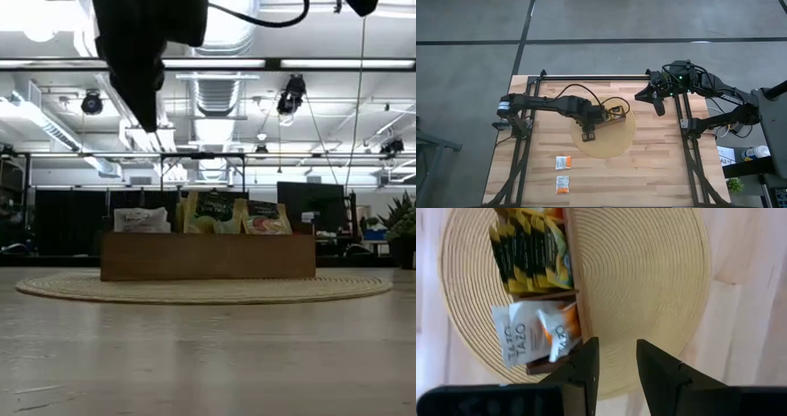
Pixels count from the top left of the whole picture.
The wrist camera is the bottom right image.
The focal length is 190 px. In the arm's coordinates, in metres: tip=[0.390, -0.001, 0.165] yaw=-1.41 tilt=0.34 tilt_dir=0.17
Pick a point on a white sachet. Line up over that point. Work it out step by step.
White sachet: pixel (523, 335)
Where the gripper would land: (611, 327)
Error right in the picture ≈ -0.095 m
Error up in the picture ≈ -0.003 m
Picture right, in the arm's axes = (cos(yaw), sin(yaw)) = (cos(-1.41), sin(-1.41)) = (0.160, -0.987)
Picture up, in the arm's axes = (-sin(yaw), cos(yaw)) = (0.987, 0.160)
Move = error right · picture right + error up · picture up = -0.095 · (0.160, -0.987) + (-0.003) · (0.987, 0.160) = (-0.018, 0.093) m
Goal = tip + move = (0.390, -0.001) + (-0.018, 0.093) = (0.372, 0.092) m
Length of the move = √((-0.018)² + 0.093²) = 0.095 m
Lined up to begin with (within 0.02 m)? 0.095 ≥ 0.02, so no
